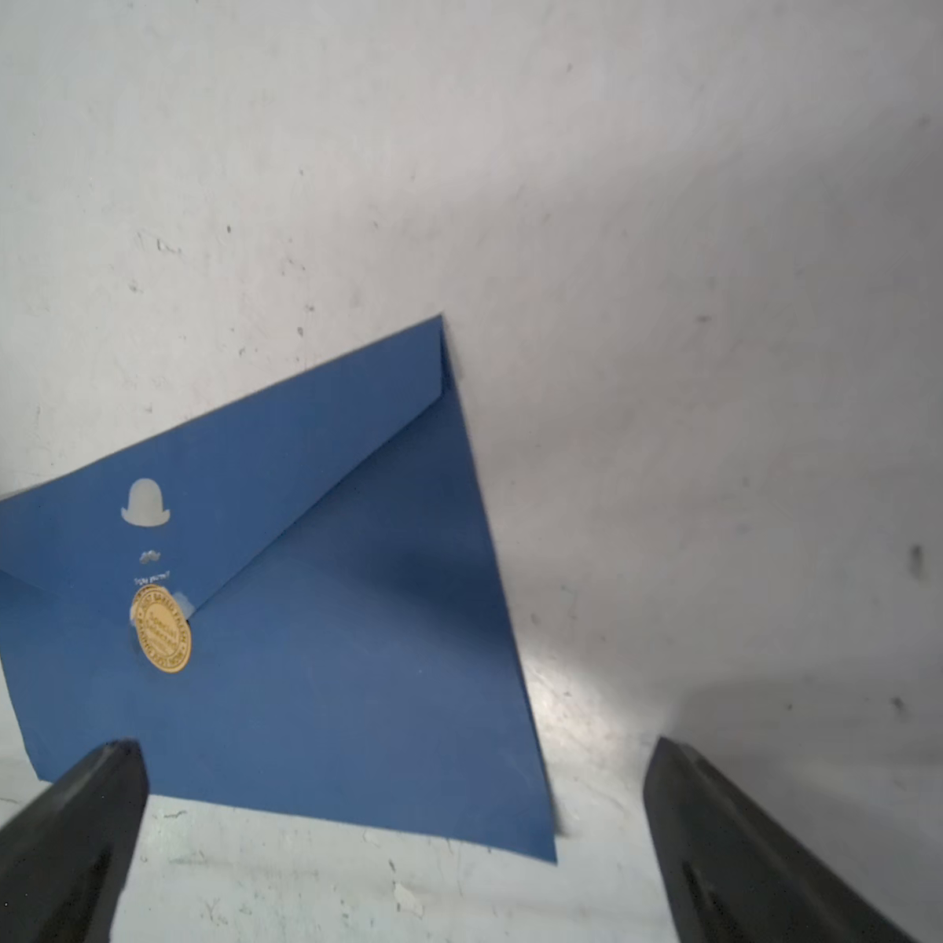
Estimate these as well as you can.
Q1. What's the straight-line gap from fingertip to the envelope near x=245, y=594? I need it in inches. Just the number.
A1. 2.8

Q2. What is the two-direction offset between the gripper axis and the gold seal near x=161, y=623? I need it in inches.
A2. left: 3.1; down: 1.1

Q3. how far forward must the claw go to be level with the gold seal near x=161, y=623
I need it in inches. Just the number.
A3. 2.7

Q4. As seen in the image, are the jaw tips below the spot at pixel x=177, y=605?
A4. yes

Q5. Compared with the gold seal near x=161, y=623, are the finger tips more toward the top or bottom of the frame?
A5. bottom

